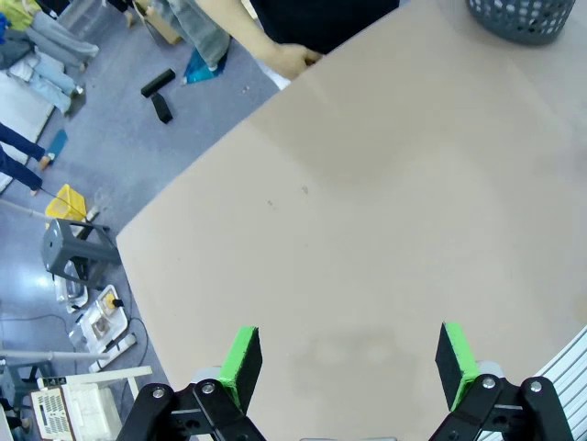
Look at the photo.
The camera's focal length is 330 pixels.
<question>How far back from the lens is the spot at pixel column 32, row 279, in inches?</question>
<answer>81.0 in</answer>
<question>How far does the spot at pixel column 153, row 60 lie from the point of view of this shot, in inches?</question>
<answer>84.1 in</answer>
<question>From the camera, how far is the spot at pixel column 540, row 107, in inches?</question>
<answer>14.6 in</answer>
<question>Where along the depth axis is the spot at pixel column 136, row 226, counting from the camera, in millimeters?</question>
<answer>593 mm</answer>
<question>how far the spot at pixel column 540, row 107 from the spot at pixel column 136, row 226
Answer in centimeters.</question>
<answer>72.6 cm</answer>
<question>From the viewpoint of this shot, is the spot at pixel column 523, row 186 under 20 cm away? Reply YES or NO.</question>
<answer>NO</answer>
